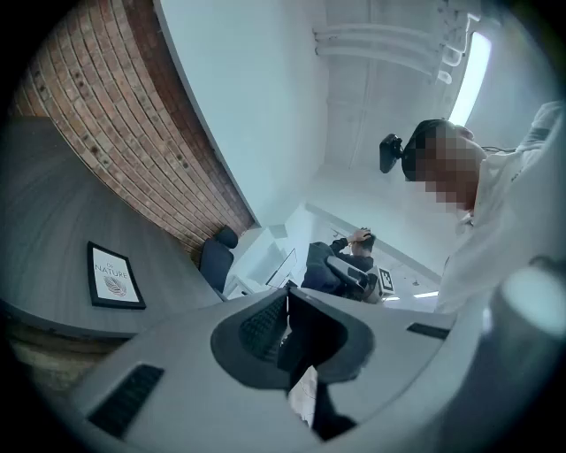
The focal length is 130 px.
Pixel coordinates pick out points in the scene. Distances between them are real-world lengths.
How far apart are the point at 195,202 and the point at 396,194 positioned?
2.59 m

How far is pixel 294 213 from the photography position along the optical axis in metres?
1.74

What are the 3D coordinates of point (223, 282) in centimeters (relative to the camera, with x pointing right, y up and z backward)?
(-64.8, -62.1, -125.4)

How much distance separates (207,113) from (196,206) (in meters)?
0.68

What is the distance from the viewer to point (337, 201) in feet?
5.94

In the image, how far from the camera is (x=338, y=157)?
208.4 cm

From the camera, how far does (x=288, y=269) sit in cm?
305.5

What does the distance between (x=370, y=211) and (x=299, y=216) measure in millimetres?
996

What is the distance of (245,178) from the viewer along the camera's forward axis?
1.07 m

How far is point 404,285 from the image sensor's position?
11.679 ft

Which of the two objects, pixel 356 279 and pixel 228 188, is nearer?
pixel 356 279

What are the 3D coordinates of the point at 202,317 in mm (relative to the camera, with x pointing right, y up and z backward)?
(-48, -54, -60)

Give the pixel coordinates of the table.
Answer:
(53,212)

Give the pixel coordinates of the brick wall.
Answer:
(133, 133)

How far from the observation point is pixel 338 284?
0.831ft

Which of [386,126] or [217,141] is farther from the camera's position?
[386,126]

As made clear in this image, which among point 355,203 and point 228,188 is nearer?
point 228,188

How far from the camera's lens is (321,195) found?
6.224ft

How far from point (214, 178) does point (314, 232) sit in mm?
3494
